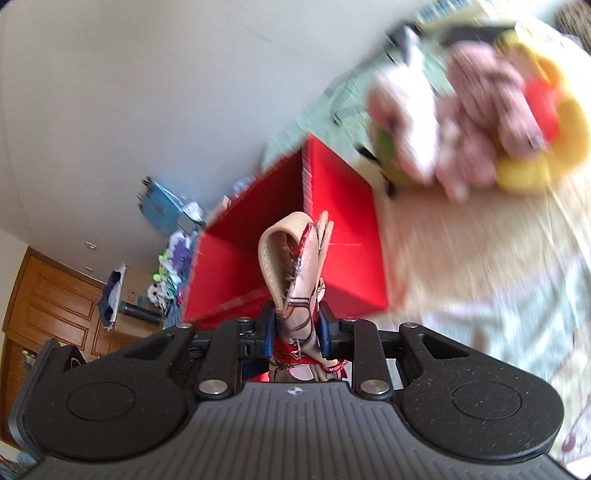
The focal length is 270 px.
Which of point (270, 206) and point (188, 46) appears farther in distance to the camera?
point (188, 46)

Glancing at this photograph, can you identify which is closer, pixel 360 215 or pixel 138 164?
pixel 360 215

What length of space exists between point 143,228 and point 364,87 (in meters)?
1.209

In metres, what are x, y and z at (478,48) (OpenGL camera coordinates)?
(0.175, 0.185, -0.174)

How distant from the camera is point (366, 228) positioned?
0.316 m

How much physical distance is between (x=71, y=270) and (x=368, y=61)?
8.929ft

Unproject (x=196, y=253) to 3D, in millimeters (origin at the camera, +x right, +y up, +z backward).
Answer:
(-179, -23, -467)

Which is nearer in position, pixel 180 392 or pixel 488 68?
pixel 180 392

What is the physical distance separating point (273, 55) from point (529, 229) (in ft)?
2.115

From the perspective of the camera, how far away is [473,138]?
0.188 meters

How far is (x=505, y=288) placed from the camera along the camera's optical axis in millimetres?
189

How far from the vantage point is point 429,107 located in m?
0.206

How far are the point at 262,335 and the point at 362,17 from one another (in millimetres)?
672

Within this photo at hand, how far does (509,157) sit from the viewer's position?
0.170m

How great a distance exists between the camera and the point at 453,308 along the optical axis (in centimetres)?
22.3

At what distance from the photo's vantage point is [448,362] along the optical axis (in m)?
0.060

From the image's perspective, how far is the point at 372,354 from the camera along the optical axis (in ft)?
0.228

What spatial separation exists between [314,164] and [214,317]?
0.216 m

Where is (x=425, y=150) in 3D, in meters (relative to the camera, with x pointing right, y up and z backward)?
(0.109, 0.076, -0.208)

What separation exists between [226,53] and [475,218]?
0.658m

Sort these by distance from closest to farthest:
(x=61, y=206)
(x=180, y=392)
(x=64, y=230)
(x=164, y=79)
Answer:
(x=180, y=392), (x=164, y=79), (x=61, y=206), (x=64, y=230)

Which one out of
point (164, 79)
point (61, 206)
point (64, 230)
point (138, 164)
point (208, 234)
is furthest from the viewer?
point (64, 230)

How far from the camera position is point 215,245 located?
50.0cm
